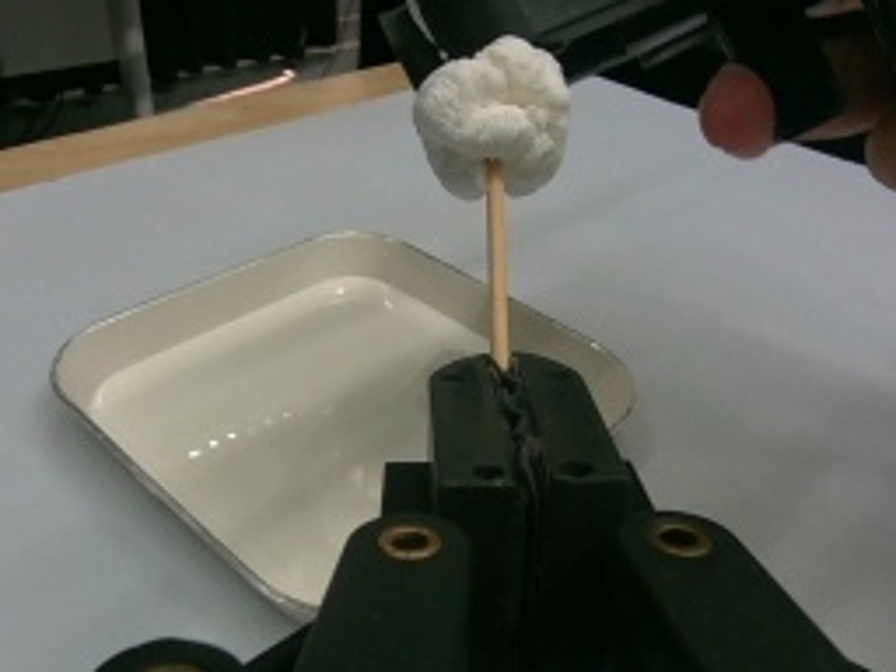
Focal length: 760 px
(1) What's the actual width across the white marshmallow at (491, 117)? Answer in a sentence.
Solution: That'd be about 0.020 metres.
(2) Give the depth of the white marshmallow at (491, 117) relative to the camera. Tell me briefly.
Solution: About 0.094 metres from the camera.
